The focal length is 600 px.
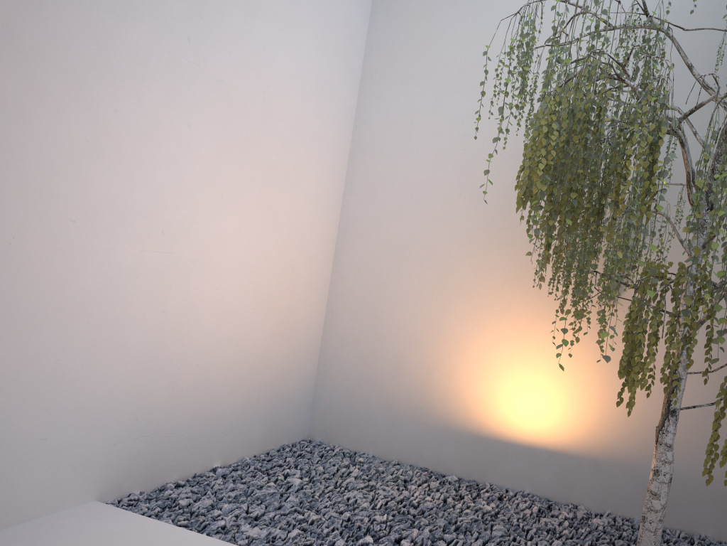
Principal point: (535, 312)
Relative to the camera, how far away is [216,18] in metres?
2.82

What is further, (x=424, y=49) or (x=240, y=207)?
(x=424, y=49)

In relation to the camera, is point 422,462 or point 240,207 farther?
point 422,462

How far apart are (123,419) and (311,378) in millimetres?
1350

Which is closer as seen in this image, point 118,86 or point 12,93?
point 12,93

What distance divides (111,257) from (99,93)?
2.16 ft

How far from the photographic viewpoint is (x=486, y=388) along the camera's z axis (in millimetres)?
3717

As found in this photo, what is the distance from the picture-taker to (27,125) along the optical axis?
2.15 m

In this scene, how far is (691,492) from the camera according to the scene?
338 centimetres

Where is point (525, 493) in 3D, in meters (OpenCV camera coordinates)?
(-0.02, 1.09, 3.61)

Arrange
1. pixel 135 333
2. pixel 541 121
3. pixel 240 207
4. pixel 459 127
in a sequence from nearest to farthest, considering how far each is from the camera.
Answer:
pixel 541 121, pixel 135 333, pixel 240 207, pixel 459 127

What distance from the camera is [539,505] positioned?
3449mm

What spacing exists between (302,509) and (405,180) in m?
2.07

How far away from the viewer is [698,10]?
3372 mm

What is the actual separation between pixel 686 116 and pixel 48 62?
241 cm

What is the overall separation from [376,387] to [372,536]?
1.29 m

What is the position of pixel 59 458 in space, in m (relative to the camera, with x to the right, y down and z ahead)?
(-1.94, 0.60, 2.46)

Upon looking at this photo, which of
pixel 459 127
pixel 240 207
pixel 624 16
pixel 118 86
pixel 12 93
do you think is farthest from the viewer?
pixel 459 127

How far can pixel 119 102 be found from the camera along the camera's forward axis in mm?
2450

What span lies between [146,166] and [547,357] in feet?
7.38

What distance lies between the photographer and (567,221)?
6.61 ft

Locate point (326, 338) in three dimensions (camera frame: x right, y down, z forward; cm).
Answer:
(-138, 17, 403)

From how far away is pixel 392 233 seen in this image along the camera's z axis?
3.90 metres
